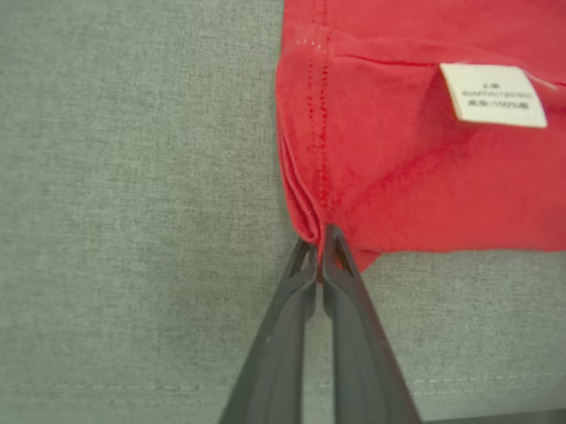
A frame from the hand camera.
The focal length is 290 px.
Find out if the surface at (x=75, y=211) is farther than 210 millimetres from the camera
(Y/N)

N.

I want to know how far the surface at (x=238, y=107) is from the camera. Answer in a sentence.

The depth of the surface at (x=238, y=107) is 105 millimetres.

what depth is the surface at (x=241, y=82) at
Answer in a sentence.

The range from the camera to the surface at (x=241, y=82) is 107 millimetres.

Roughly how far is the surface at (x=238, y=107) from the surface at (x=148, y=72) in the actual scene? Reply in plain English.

Straight-line distance, the surface at (x=238, y=107) to the surface at (x=148, y=72): 35 millimetres.

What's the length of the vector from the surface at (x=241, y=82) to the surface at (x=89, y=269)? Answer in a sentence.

The distance from the surface at (x=241, y=82) to the surface at (x=89, y=269) is 84 millimetres.

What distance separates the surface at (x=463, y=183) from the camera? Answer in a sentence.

From where the picture was taken, the surface at (x=463, y=183) is about 100 millimetres away.

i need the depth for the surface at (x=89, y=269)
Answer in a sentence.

The surface at (x=89, y=269) appears at a camera distance of 102 millimetres.

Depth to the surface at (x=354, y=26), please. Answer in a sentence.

Looking through the camera, the surface at (x=354, y=26) is about 111 millimetres away.

